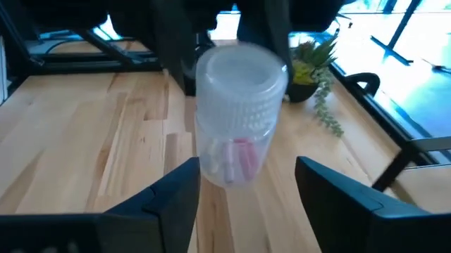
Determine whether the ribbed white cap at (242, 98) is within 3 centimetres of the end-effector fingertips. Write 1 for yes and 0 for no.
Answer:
0
